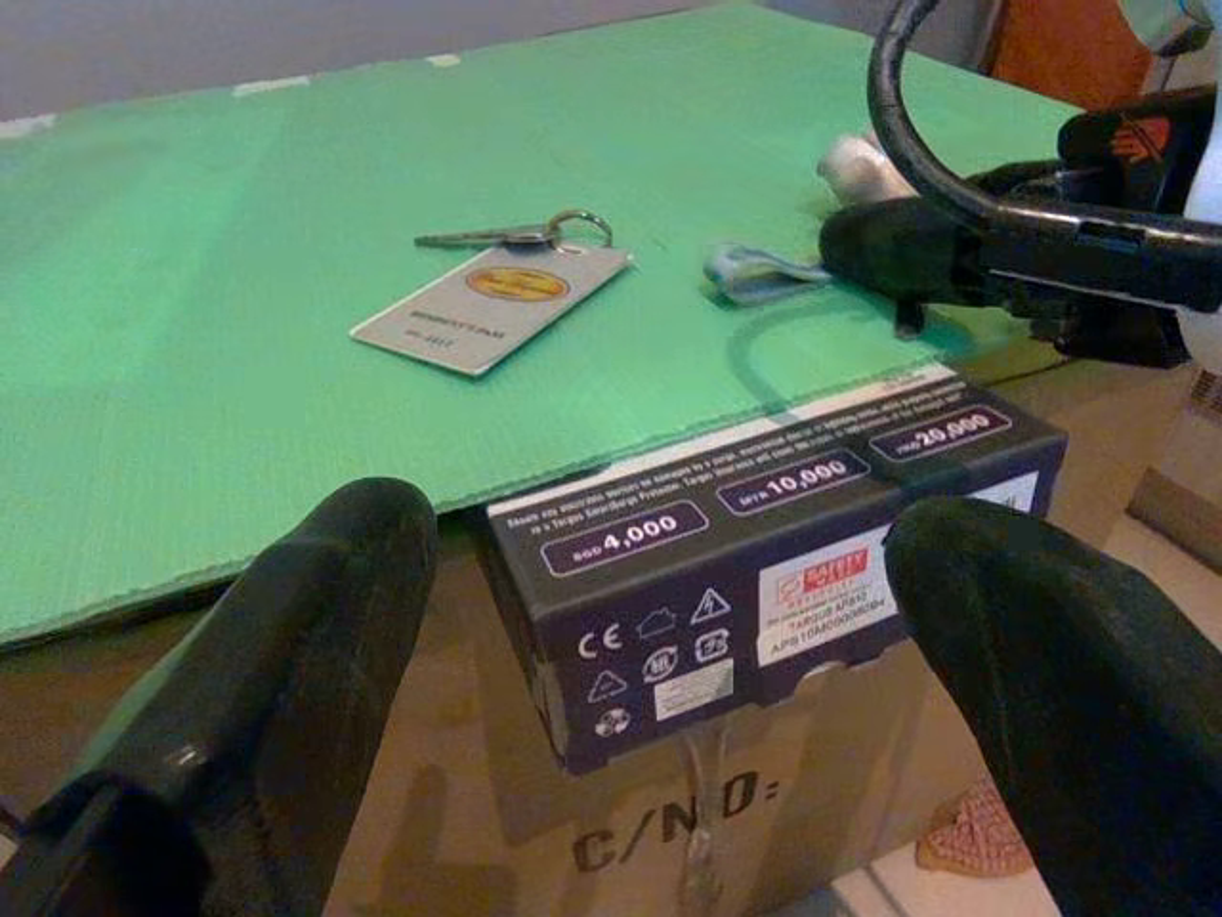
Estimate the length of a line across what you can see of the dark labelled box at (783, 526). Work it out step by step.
Real size ≈ 6.3 cm
Edges: (749, 423), (829, 664)
Size in pixels = sqrt((829 - 749)^2 + (664 - 423)^2) = 254 px
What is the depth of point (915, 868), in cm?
58.0
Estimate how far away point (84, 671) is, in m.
0.170
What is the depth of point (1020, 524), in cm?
8.1
